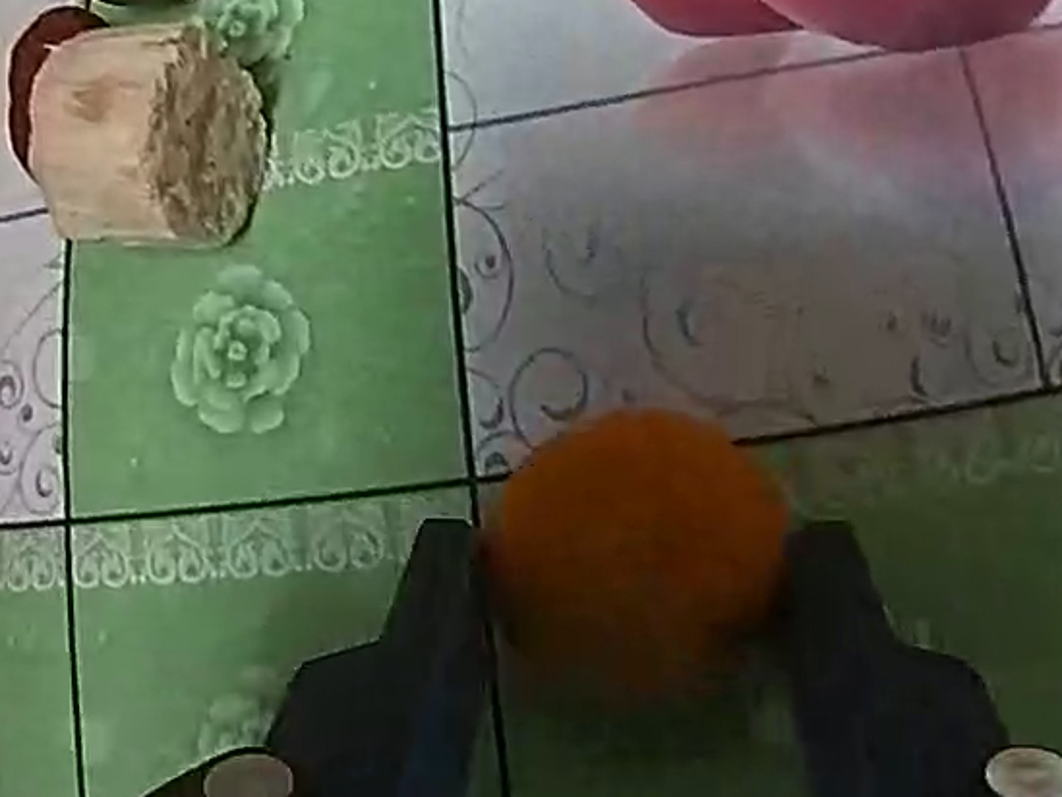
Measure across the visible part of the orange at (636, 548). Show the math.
Actual size ≈ 2.8 cm
Edges: (582, 683), (690, 416)
Size in the image = sqrt((690 - 582)^2 + (683 - 416)^2) = 288 px
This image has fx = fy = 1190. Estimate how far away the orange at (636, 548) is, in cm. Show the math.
Distance from the camera = focal length * actual size / size in the image = 1190 * 2.8 / 288 = 11.6 cm
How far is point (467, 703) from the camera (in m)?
0.097
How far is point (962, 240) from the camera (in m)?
0.137
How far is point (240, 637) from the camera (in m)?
0.136
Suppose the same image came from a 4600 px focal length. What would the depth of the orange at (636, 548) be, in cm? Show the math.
Distance from the camera = focal length * actual size / size in the image = 4600 * 2.8 / 288 = 44.7 cm
